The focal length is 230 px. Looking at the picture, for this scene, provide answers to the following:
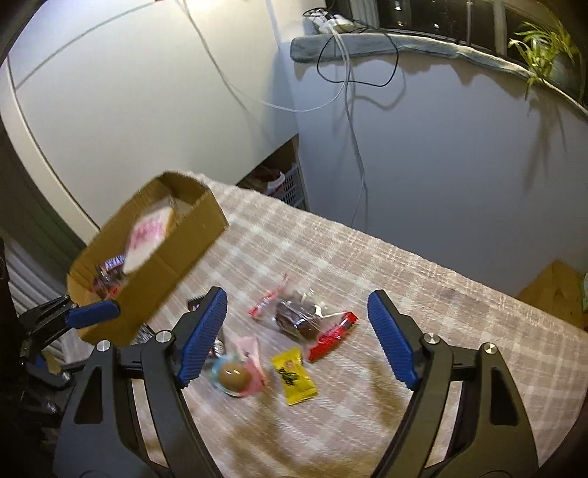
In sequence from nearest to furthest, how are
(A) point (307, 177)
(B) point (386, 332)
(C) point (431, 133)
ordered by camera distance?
1. (B) point (386, 332)
2. (C) point (431, 133)
3. (A) point (307, 177)

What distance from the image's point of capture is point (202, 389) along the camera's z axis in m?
0.171

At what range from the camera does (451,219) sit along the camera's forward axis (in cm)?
56.1

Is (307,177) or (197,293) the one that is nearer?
(197,293)

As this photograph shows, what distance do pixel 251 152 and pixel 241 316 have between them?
490 mm

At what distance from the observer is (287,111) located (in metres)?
0.633

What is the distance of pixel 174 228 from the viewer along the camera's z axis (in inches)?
8.97

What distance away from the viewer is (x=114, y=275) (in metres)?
0.250

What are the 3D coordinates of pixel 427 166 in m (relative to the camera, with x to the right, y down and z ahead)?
(0.352, -0.174, 0.508)

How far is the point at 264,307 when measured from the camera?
0.221m

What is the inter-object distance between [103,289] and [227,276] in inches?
7.75

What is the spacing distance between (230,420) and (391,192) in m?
0.685

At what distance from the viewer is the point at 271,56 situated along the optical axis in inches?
19.24

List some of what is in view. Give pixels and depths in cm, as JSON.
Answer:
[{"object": "yellow candy", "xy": [294, 375], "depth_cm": 16.3}, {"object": "desk", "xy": [422, 279], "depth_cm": 20.2}]

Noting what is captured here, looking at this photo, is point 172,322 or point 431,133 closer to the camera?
point 172,322

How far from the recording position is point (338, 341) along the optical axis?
0.603 ft

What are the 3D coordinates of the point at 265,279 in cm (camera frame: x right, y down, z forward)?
(-3.2, 5.1, 24.2)

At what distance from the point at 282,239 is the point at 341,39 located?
1.635 ft
